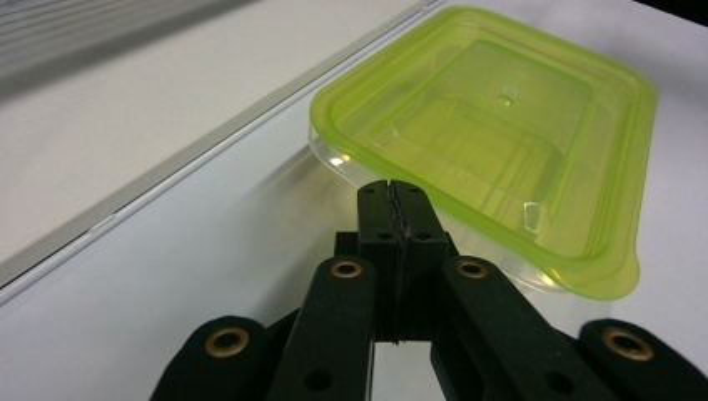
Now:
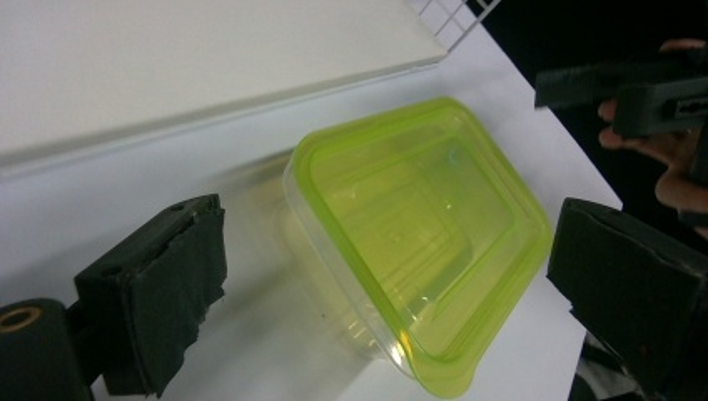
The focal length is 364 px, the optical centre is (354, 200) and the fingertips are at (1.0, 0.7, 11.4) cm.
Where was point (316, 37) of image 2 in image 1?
[316, 24]
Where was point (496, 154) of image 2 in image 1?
[532, 33]
